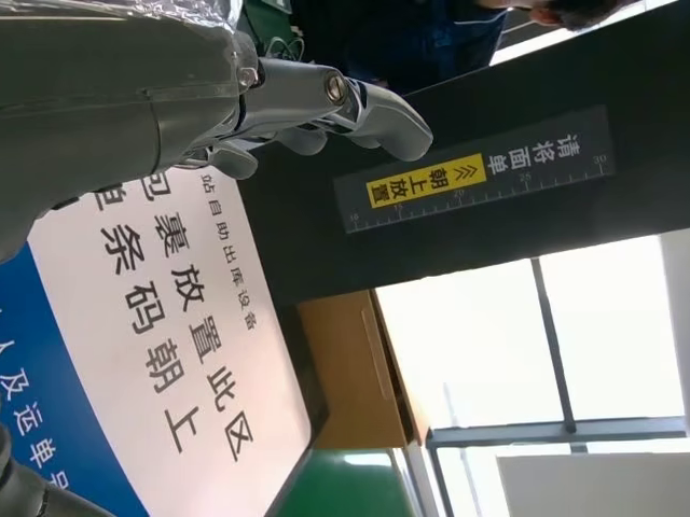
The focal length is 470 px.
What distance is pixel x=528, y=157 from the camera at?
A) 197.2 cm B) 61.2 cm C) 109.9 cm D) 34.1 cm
D
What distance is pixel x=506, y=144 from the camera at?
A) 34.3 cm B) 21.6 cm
A
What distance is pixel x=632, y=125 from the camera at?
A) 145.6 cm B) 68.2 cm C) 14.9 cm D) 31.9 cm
D
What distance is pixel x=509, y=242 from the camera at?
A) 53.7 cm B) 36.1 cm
B
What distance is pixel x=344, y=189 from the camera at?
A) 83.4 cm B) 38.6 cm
B
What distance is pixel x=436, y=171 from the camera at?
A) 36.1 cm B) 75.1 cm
A
